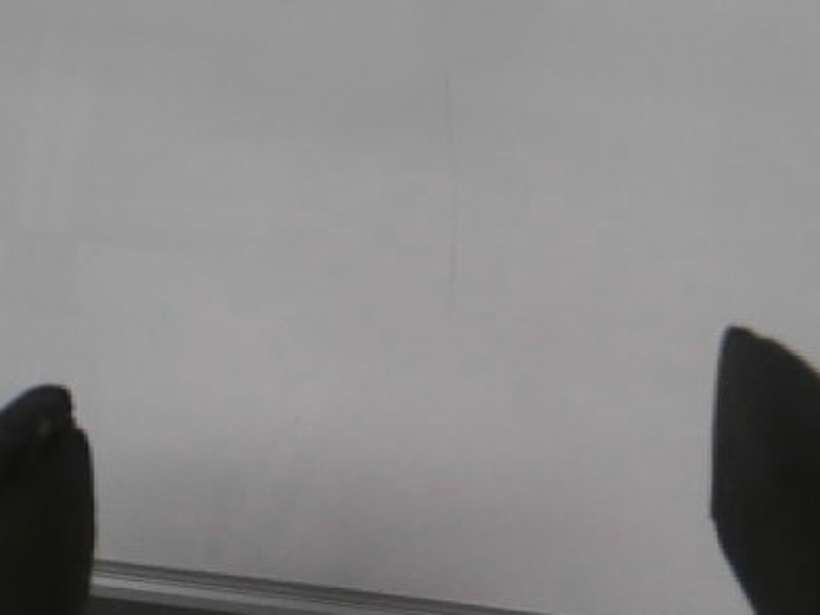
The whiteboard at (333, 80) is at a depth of 31.8cm.
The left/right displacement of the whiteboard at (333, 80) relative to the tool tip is 2.2cm left.
